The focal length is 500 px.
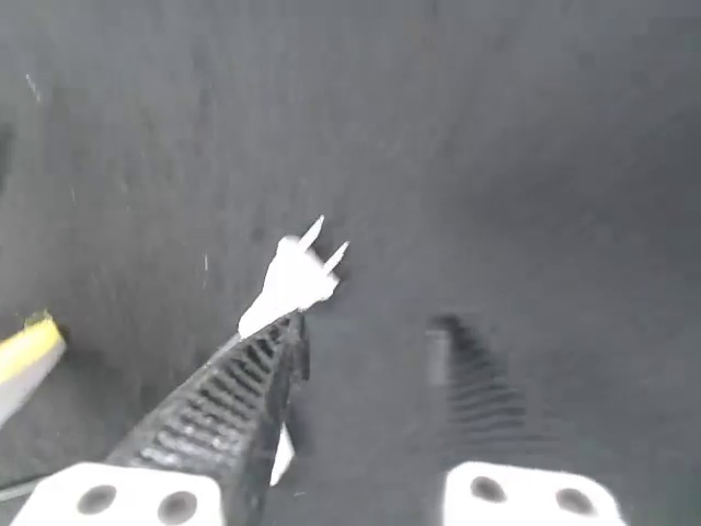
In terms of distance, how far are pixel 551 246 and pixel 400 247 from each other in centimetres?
5.2

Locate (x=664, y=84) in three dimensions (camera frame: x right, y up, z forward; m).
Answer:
(0.104, 0.056, 0.162)

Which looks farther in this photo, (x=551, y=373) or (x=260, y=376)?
(x=551, y=373)

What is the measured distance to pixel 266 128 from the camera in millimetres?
188

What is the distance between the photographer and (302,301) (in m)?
0.188

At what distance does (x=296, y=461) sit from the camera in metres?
0.195

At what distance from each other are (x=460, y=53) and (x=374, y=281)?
3.37 inches

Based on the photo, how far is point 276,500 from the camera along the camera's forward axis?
0.651 ft

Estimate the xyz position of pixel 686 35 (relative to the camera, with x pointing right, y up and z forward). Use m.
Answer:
(0.111, 0.071, 0.160)

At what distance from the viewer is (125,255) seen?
0.203 m

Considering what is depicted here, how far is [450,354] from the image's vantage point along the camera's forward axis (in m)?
0.107

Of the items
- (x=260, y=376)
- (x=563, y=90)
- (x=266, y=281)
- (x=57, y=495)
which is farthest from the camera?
(x=266, y=281)

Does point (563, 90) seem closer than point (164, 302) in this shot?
Yes

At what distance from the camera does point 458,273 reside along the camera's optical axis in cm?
17.8

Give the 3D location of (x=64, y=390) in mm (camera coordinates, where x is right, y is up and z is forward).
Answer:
(-120, -58, 214)

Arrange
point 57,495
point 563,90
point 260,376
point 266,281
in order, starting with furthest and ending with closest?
point 266,281, point 563,90, point 260,376, point 57,495

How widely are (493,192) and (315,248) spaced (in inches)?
2.64

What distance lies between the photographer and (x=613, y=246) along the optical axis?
0.550 ft

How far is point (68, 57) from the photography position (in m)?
0.202

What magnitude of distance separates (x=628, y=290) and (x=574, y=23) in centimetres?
9.1

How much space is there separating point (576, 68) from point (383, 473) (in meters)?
0.159

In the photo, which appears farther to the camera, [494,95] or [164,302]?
[164,302]

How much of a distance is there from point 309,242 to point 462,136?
6.7 cm
